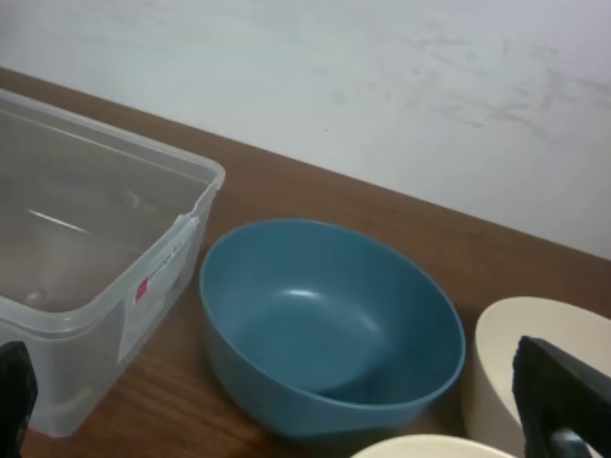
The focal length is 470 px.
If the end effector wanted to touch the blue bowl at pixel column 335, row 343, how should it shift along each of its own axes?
Move 5.3 centimeters to the right, 17.4 centimeters down and 20.1 centimeters forward.

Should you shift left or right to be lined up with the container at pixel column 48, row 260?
I'm going with left.

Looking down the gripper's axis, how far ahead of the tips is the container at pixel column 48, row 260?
Approx. 23.5 centimeters.

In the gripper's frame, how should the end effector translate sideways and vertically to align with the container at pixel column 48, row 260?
To line the gripper up with the container at pixel column 48, row 260 in its own frame, it should move 16.6 centimeters to the left and 12.6 centimeters down.

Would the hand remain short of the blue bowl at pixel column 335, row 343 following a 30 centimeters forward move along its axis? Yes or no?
no

